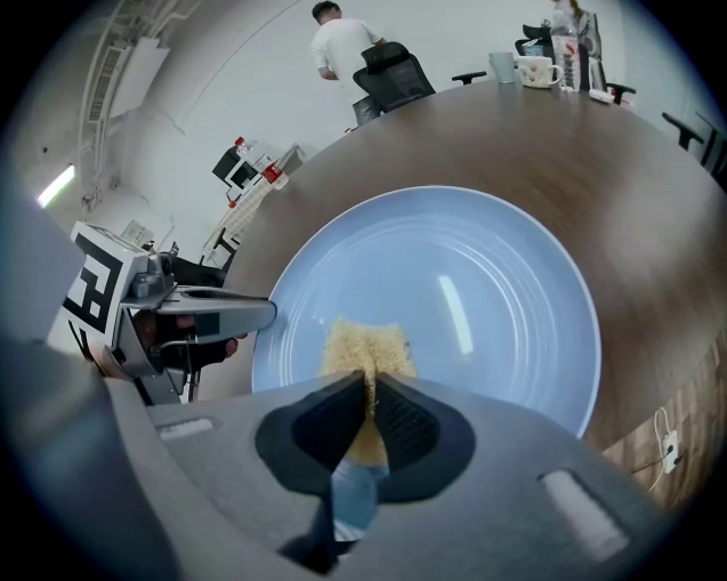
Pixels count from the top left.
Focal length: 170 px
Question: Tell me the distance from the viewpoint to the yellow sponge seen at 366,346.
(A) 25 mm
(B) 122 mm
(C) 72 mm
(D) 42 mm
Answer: (B)

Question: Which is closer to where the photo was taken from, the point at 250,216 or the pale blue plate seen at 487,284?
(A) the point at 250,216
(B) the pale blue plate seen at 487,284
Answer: (B)

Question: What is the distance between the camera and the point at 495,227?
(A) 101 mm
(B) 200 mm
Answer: (A)

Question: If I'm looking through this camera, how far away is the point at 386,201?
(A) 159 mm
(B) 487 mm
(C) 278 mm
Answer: (A)

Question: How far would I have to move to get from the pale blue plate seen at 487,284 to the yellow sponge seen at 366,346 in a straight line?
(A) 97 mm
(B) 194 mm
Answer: (A)

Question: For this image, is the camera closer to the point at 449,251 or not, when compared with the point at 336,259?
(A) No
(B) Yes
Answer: (B)

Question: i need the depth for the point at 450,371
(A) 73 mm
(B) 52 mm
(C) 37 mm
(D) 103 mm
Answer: (D)

